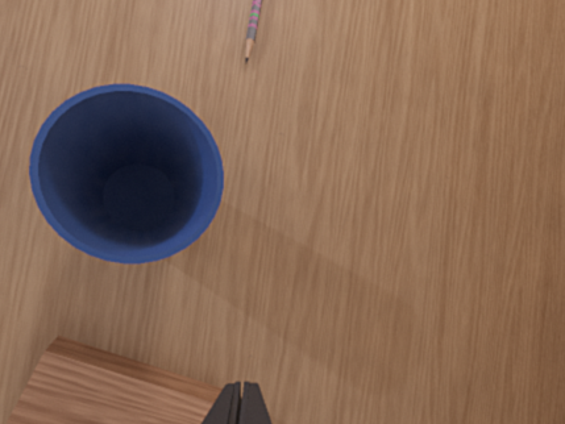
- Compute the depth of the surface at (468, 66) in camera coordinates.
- 0.372 meters
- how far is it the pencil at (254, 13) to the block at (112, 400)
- 0.296 meters
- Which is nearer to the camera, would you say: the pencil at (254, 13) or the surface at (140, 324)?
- The surface at (140, 324)
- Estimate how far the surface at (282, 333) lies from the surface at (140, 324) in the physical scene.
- 0.112 meters
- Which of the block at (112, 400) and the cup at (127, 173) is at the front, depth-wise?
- The block
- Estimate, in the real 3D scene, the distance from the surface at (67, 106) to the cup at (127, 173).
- 0.104 meters
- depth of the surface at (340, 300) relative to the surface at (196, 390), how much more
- 0.070 meters
